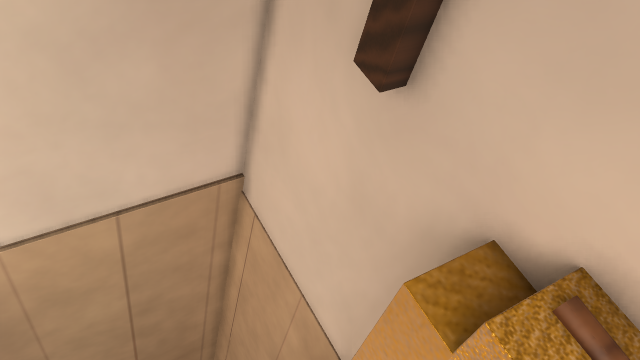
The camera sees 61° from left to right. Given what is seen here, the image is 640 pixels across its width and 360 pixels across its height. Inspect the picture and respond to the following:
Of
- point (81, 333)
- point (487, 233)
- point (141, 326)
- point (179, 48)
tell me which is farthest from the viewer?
point (141, 326)

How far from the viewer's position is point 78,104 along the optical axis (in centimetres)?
84.9

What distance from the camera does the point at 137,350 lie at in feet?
5.38

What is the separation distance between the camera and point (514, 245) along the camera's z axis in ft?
1.90

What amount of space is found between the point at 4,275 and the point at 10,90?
1.488ft

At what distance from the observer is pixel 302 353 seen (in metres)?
1.22

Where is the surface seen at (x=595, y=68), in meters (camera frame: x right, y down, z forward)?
(0.225, -0.091, 0.447)

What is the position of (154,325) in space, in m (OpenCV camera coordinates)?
(-0.475, 0.418, 1.569)

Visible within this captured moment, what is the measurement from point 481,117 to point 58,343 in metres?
1.24

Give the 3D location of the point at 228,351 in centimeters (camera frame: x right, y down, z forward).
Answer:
(-30.5, 57.2, 182.4)

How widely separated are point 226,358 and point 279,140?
1.14 meters

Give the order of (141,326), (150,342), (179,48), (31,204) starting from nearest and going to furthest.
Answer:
(179,48) < (31,204) < (141,326) < (150,342)

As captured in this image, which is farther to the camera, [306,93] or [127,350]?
[127,350]

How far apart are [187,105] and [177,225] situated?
359 mm

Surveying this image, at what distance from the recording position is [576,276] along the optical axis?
0.51 meters

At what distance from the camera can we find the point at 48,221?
1019 millimetres

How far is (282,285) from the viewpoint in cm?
120.3

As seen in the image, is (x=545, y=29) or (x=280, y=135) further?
(x=280, y=135)

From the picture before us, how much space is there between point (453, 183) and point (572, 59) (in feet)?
0.69

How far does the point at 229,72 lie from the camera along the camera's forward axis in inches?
38.04

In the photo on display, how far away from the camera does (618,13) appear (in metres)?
0.42

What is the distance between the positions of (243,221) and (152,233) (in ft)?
0.70

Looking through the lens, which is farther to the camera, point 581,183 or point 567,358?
point 581,183
